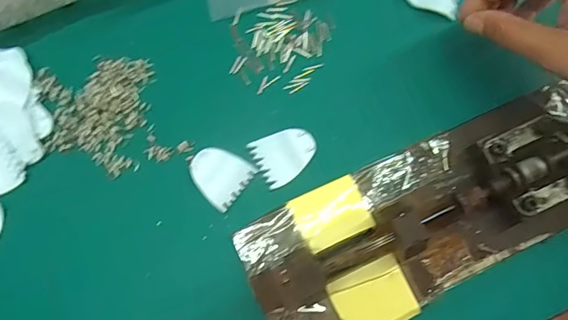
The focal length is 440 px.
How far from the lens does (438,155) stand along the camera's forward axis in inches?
12.80

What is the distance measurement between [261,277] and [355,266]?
0.228 feet

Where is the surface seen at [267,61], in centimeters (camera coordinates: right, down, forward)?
(-1.3, -7.9, 35.2)

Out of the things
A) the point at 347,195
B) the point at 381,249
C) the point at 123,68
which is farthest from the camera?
the point at 123,68

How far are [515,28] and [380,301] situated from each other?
0.643ft

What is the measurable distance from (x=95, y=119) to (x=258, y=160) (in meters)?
0.132

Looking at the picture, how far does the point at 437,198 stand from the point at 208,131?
177 millimetres

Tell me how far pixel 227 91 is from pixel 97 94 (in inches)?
4.01

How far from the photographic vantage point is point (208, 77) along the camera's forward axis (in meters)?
0.350

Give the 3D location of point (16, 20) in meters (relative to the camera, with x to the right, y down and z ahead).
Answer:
(-0.220, -0.115, 0.359)

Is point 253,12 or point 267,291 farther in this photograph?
point 253,12

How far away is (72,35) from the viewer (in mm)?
361

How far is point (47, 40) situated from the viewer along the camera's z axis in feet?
1.176

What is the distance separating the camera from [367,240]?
28.5cm

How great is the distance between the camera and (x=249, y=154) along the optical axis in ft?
1.092

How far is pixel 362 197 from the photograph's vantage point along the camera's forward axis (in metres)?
0.320

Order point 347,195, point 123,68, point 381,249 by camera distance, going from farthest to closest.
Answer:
point 123,68, point 347,195, point 381,249

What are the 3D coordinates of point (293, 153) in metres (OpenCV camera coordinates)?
(0.007, -0.005, 0.331)

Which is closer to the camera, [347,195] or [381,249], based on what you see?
[381,249]

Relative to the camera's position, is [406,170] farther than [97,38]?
No

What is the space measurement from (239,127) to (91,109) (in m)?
0.117

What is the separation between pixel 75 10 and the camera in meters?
0.368

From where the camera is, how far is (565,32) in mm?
256
